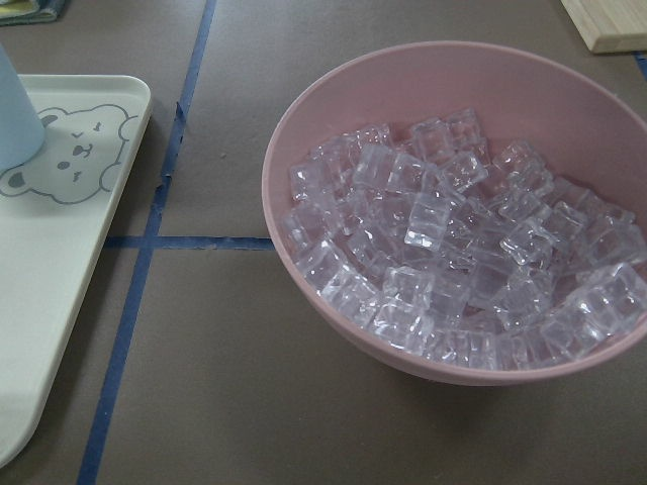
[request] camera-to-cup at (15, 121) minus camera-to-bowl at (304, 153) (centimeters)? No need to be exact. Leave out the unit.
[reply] 6
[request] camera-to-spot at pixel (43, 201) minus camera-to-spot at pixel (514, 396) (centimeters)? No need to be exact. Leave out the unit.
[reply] 8
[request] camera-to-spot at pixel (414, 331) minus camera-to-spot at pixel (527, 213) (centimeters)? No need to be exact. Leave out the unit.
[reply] -7
